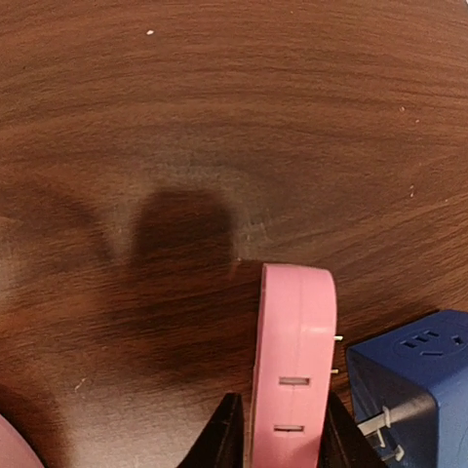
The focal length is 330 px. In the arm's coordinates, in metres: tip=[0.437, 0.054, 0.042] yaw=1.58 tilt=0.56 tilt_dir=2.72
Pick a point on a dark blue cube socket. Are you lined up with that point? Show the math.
Dark blue cube socket: at (446, 391)
Spot straight below the gripper: (280, 409)
Error right in the picture ≈ 0.043 m
Error up in the picture ≈ 0.007 m
Picture right, in the arm's axes = (cos(yaw), sin(yaw)) = (cos(1.58), sin(1.58)) = (-0.009, 1.000)
Picture up, in the arm's axes = (-sin(yaw), cos(yaw)) = (-1.000, -0.009)
Move = error right * picture right + error up * picture up = 0.043 * (-0.009, 1.000) + 0.007 * (-1.000, -0.009) = (-0.007, 0.043) m
Target = tip + move = (0.437, 0.054) + (-0.007, 0.043) = (0.430, 0.097) m
Distance to move = sqrt((-0.007)^2 + 0.043^2) = 0.044 m
Lined up (within 0.02 m)? 0.044 >= 0.02, so no
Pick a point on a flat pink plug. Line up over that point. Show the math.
Flat pink plug: at (292, 362)
Spot straight below the gripper: (280, 409)
Error right in the picture ≈ -0.003 m
Error up in the picture ≈ 0.023 m
Picture right, in the arm's axes = (cos(yaw), sin(yaw)) = (cos(1.58), sin(1.58)) = (-0.009, 1.000)
Picture up, in the arm's axes = (-sin(yaw), cos(yaw)) = (-1.000, -0.009)
Move = error right * picture right + error up * picture up = -0.003 * (-0.009, 1.000) + 0.023 * (-1.000, -0.009) = (-0.023, -0.003) m
Target = tip + move = (0.437, 0.054) + (-0.023, -0.003) = (0.414, 0.051) m
Distance to move = sqrt((-0.023)^2 + (-0.003)^2) = 0.023 m
Lined up to begin with (within 0.02 m)? 0.023 >= 0.02, so no
